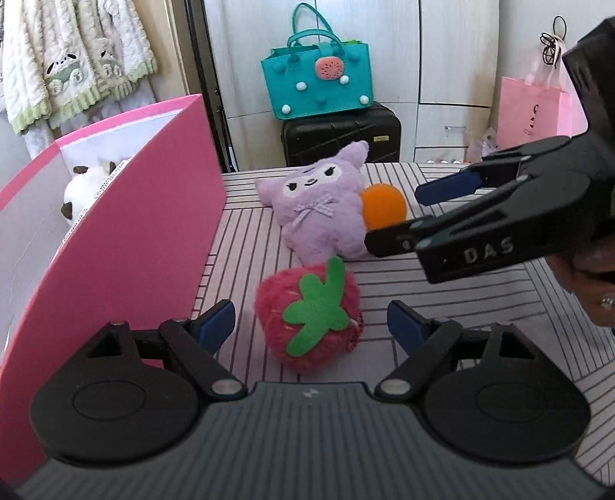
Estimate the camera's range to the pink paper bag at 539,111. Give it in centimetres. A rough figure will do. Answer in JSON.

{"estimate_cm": 57}

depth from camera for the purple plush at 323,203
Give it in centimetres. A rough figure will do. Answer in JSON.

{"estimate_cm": 20}

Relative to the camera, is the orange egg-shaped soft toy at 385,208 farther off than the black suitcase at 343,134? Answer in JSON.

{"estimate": false}

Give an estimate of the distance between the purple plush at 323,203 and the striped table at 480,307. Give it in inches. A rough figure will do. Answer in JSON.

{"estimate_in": 5}

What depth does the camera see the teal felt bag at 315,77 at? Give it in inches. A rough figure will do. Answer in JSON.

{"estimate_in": 27}

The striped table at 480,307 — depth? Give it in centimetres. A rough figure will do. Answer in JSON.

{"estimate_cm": 17}

